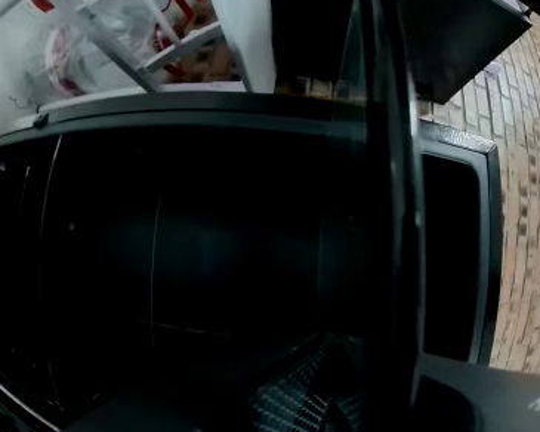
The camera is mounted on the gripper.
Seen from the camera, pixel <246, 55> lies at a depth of 12in.
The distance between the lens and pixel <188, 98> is 7in.
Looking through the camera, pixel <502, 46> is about 9in away.
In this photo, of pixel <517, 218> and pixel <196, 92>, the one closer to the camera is pixel <196, 92>.
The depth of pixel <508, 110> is 18in.
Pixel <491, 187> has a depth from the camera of 6in.
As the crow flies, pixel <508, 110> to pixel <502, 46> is 17in.
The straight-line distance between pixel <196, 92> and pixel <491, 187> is 11in.
